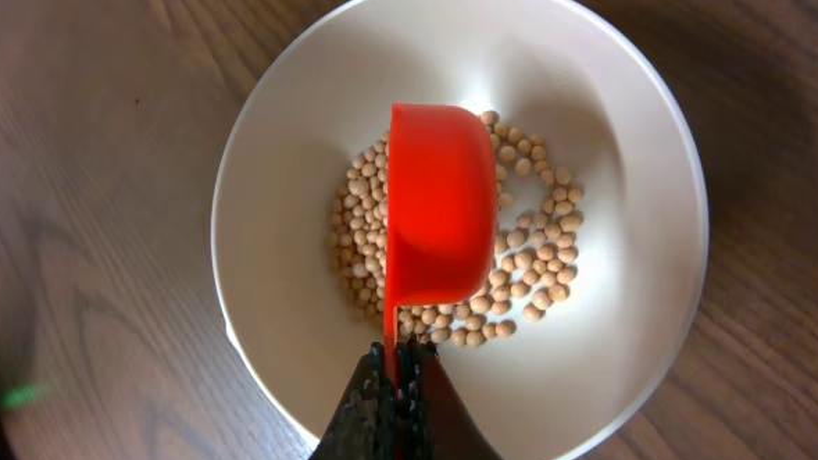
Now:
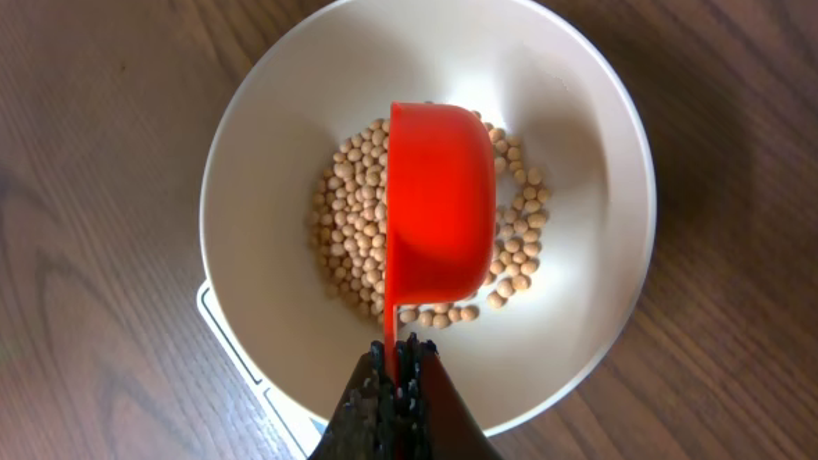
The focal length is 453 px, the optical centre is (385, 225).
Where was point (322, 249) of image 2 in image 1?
[344, 271]
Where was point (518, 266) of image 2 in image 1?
[554, 274]
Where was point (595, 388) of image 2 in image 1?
[654, 400]
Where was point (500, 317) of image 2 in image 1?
[538, 330]
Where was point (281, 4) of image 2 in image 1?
[282, 20]
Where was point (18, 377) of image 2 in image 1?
[67, 413]
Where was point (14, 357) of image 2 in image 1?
[62, 395]
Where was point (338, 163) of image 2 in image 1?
[352, 180]
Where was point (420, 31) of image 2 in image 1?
[423, 33]
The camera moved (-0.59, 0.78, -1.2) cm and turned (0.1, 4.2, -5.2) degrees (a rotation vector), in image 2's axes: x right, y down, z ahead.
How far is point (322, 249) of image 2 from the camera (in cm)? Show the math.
In image 1: (344, 271)
Lens distortion: small
Without the rotation = (344, 271) rotated by (-0.1, -4.2, 5.2) degrees = (306, 267)
Shift in y = 267 - 249 = 18 px
Pixels from centre = 267 - 225 = 42 px
Depth = (focal length * move down - pixels from centre * move ahead) / shift = (453 * 0.78 - 42 * (-1.2)) / 18 = (353.34 - (-50.4)) / 18 = 403.74 / 18 = 22.4 cm
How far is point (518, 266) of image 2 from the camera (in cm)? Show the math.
In image 1: (554, 274)
Lens distortion: small
Without the rotation = (554, 274) rotated by (-0.1, -4.2, 5.2) degrees = (512, 287)
Shift in y = 287 - 266 = 21 px
Pixels from centre = 287 - 225 = 62 px
Depth = (focal length * move down - pixels from centre * move ahead) / shift = (453 * 0.78 - 62 * (-1.2)) / 21 = (353.34 - (-74.4)) / 21 = 427.74 / 21 = 20.4 cm
